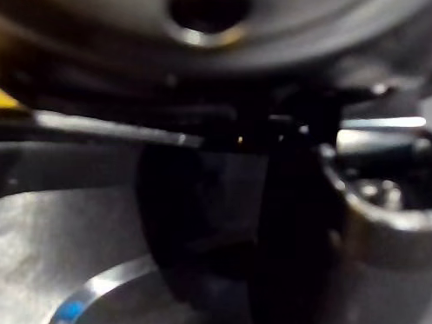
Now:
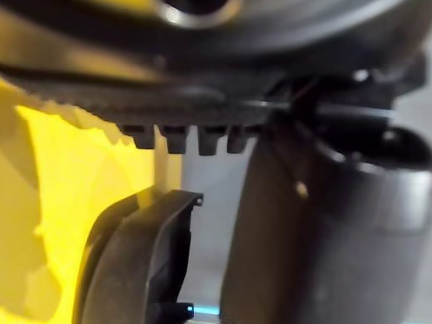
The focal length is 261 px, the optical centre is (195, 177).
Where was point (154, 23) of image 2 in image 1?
moved
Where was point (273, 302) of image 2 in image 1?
on the gripper
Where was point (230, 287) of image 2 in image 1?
on the gripper
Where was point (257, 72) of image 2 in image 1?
on the gripper
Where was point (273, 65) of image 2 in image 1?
on the gripper
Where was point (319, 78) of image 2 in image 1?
on the gripper
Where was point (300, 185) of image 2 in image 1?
on the gripper
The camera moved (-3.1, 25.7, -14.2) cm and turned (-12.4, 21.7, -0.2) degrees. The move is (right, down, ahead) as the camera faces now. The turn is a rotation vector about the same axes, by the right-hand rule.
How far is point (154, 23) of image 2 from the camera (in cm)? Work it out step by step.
Match in image 1: it moved, so can't triangulate
Depth by eye ~ 3.8 cm
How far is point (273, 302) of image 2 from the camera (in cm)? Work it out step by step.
Match in image 1: it moves with the camera, so can't triangulate
Depth by eye ~ 5.3 cm
